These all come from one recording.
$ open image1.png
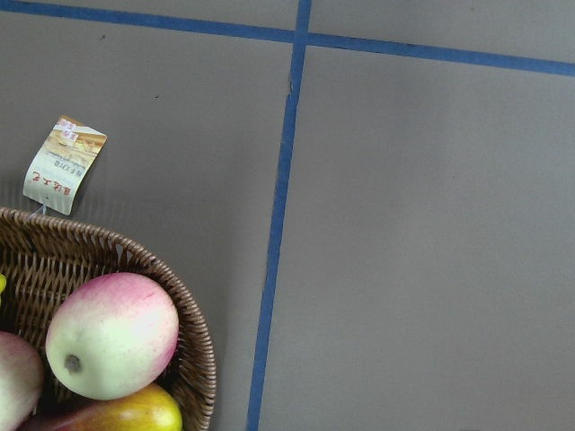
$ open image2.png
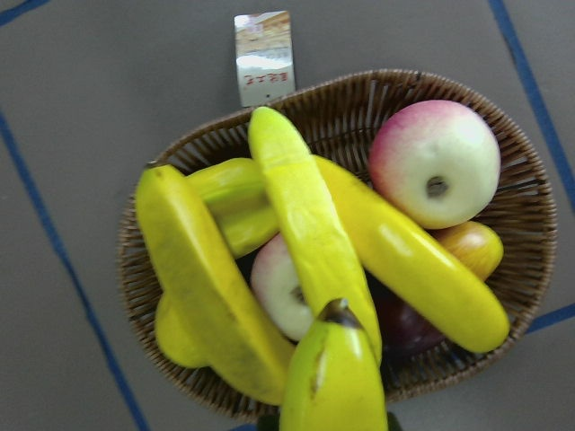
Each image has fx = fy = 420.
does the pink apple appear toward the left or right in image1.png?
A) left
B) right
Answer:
A) left
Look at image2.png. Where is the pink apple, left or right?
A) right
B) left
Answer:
A) right
